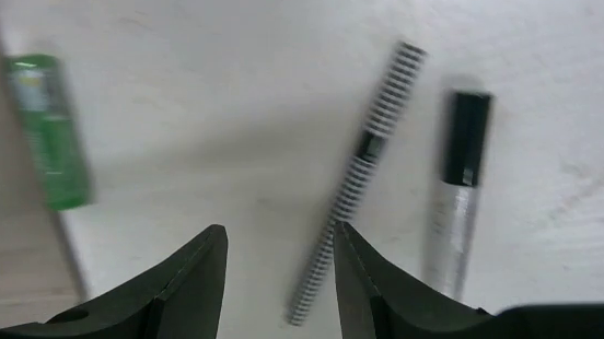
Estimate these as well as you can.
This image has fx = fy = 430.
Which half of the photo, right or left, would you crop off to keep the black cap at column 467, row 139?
left
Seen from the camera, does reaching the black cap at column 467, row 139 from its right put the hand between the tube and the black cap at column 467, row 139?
no
